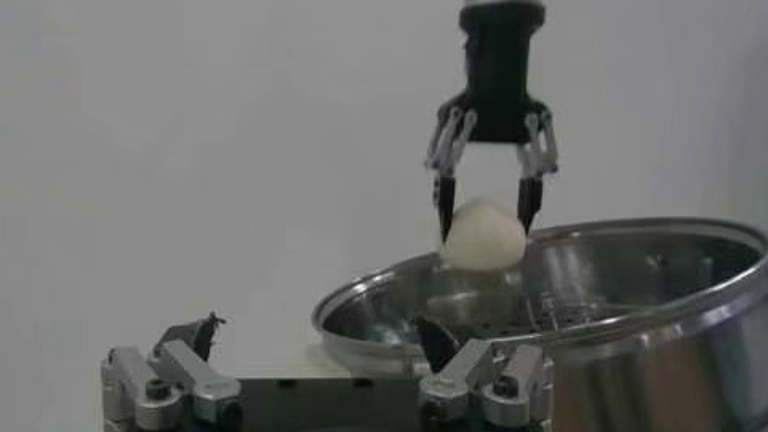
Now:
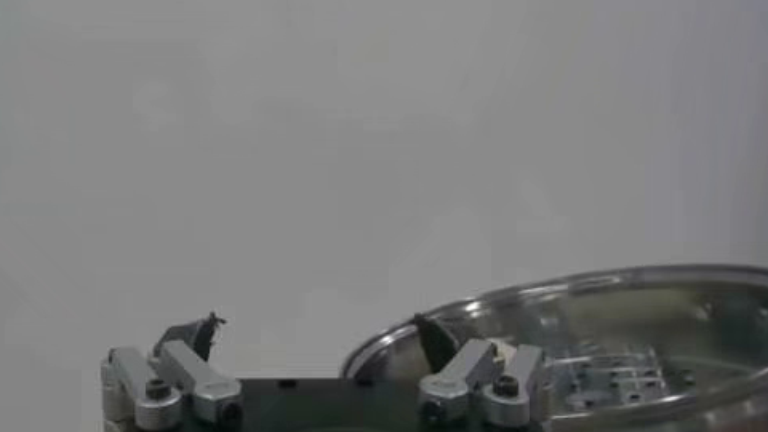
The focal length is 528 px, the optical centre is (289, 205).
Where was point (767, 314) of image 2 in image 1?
[709, 262]
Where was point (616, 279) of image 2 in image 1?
[573, 233]
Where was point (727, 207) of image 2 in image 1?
[686, 172]
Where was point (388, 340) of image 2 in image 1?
[361, 287]
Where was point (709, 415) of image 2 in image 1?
[644, 336]
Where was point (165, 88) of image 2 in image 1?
[145, 43]
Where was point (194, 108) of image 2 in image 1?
[174, 63]
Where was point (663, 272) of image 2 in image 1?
[619, 225]
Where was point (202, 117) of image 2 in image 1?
[182, 73]
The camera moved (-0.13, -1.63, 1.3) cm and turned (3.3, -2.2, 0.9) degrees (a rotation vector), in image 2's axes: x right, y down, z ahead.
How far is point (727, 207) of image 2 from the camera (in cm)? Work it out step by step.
Match in image 1: (686, 172)
Lens distortion: small
Corrected for the turn = (686, 172) rotated by (-3.3, 2.2, -0.9) degrees = (717, 195)
Shift in y = 195 - 207 = -12 px
Pixels from centre = 195 - 205 = -10 px
Depth = (focal length * move down - pixels from centre * move ahead) / shift = (528 * (-1.63) - (-10) * 1.3) / (-12) = (-860.64 - (-13)) / (-12) = -847.64 / (-12) = 70.6 cm
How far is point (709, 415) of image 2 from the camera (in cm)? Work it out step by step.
Match in image 1: (644, 336)
Lens distortion: small
Corrected for the turn = (644, 336) rotated by (-3.3, 2.2, -0.9) degrees = (683, 367)
Shift in y = 367 - 415 = -48 px
Pixels from centre = 367 - 205 = 162 px
Depth = (focal length * move down - pixels from centre * move ahead) / shift = (528 * (-1.63) - 162 * 1.3) / (-48) = (-860.64 - 210.6) / (-48) = -1071.24 / (-48) = 22.3 cm
